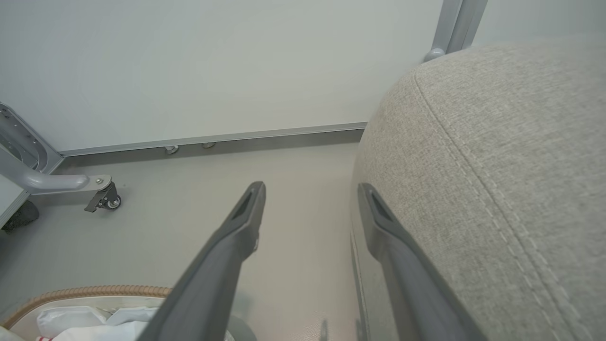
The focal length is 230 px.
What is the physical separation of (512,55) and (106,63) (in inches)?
24.41

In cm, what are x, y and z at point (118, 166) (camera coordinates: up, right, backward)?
(1.0, -53.5, -65.6)

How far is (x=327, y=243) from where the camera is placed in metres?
0.439

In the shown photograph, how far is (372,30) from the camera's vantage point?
0.411 meters

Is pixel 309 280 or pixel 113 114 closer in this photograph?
pixel 309 280

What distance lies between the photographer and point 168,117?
0.534 meters

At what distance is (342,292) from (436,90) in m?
0.337

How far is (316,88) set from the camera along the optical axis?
0.491m

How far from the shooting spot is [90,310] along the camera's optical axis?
28.6 cm

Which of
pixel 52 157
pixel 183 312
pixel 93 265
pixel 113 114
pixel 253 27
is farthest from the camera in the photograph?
pixel 52 157

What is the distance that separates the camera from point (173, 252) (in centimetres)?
45.8

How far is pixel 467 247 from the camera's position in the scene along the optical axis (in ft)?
0.358

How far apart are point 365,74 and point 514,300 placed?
1.502ft

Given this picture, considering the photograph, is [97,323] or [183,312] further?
[97,323]

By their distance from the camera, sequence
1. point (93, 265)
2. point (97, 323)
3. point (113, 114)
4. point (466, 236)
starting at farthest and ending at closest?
point (113, 114) → point (93, 265) → point (97, 323) → point (466, 236)

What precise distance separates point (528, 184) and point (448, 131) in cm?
5.4

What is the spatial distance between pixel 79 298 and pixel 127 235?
0.804 feet

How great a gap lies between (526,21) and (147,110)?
78.2 centimetres

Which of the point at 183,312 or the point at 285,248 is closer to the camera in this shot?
the point at 183,312

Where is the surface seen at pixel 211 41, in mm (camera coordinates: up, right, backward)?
(235, -167, -418)

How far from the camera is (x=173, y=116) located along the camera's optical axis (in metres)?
0.532

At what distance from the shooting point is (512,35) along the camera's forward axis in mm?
415

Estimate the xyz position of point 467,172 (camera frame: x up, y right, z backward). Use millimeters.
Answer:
(-2, 90, -124)
